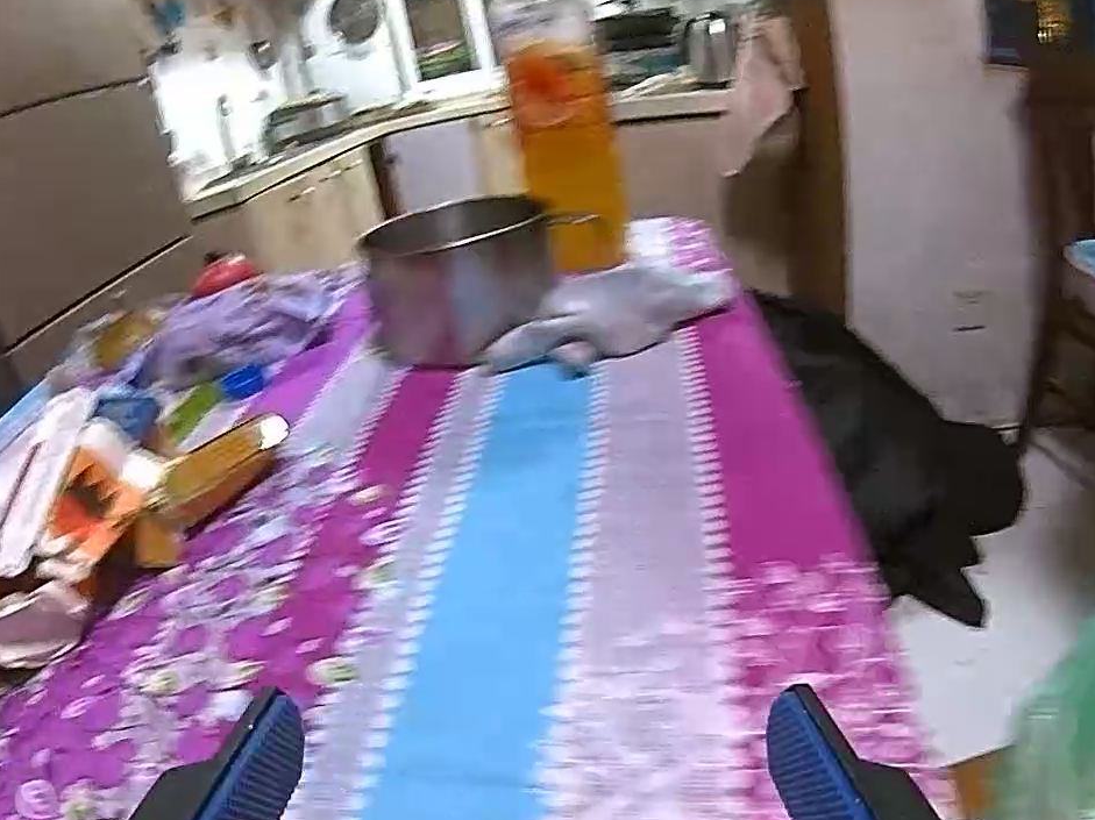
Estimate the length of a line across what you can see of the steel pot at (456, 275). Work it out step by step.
True size ≈ 12.8 cm
Edge pixels: (371, 301), (553, 264)
Size in pixels = √((553 − 371)² + (301 − 264)²) = 186 px
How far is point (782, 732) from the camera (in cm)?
10.8
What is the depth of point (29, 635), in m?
0.28
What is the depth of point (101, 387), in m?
0.63
